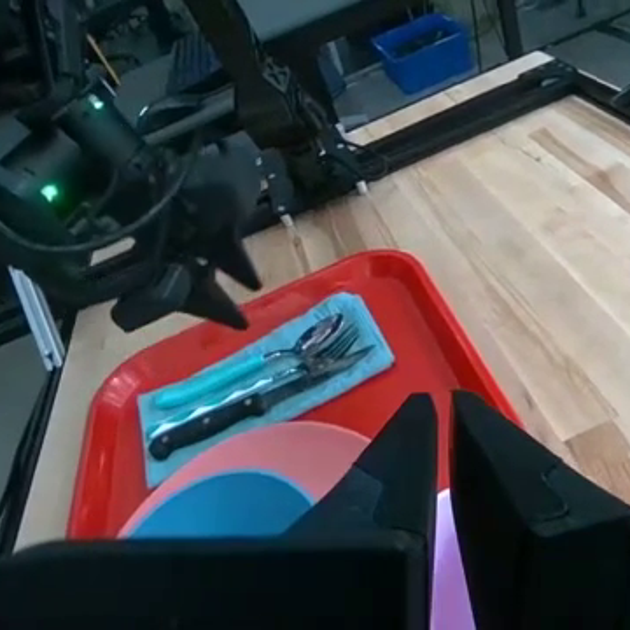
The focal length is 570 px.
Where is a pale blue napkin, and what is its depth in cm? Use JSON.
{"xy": [343, 303], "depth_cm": 55.8}
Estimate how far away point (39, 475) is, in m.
0.536
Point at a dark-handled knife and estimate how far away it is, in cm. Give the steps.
Location: (207, 426)
Edges: (149, 451), (371, 348)
Size in pixels = sqrt((371 - 149)**2 + (451 - 348)**2) = 245 px
Physical size ~ 21.4 cm
Depth = focal length * physical size / size in pixels = 570 * 21.4 / 245 = 49.8 cm
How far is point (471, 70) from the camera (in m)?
3.109
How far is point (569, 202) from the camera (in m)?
0.591
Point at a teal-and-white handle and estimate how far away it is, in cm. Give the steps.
Location: (184, 392)
Edges: (154, 405), (263, 358)
Size in pixels = sqrt((263 - 154)**2 + (405 - 358)**2) = 119 px
Physical size ~ 11.2 cm
Depth = focal length * physical size / size in pixels = 570 * 11.2 / 119 = 53.6 cm
